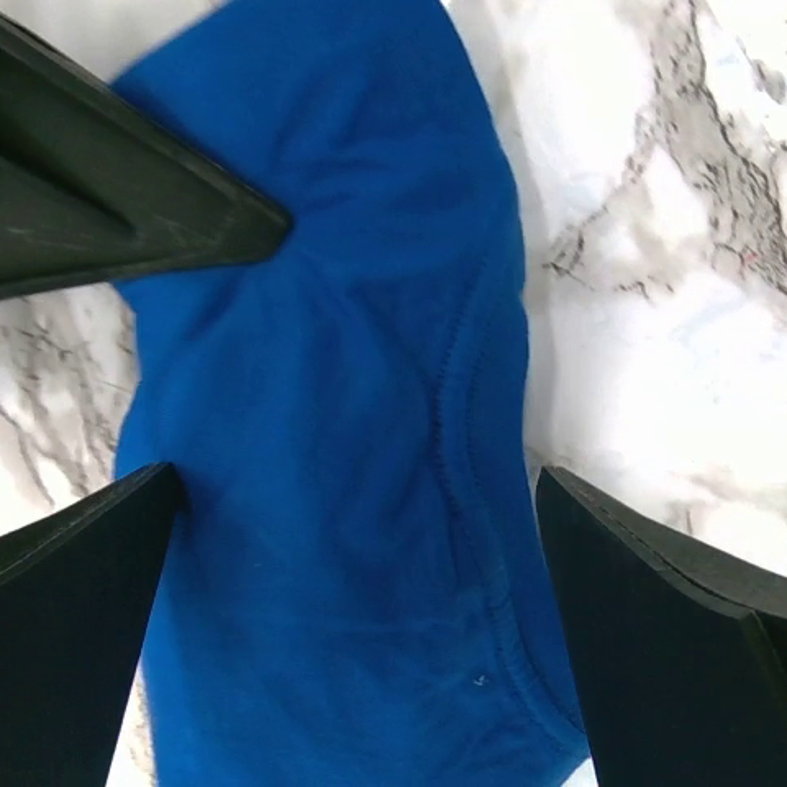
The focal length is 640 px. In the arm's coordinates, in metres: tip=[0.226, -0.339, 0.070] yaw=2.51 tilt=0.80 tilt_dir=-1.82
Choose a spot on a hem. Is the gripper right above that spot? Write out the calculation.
Hem: at (469, 410)
Where the gripper would land: (366, 475)
Gap right in the picture: about 0.022 m
Gap up in the picture: about 0.015 m
Picture right, in the arm's axes = (cos(yaw), sin(yaw)) = (cos(2.51), sin(2.51)) = (-0.807, 0.590)
Picture up, in the arm's axes = (-sin(yaw), cos(yaw)) = (-0.590, -0.807)
Move = gap right * picture right + gap up * picture up = 0.022 * (-0.807, 0.590) + 0.015 * (-0.590, -0.807) = (-0.027, 0.001) m
New position = tip + move = (0.226, -0.339) + (-0.027, 0.001) = (0.199, -0.338) m
Length of the move = sqrt((-0.027)^2 + 0.001^2) = 0.027 m
Lined up (within 0.02 m)? 0.027 >= 0.02, so no
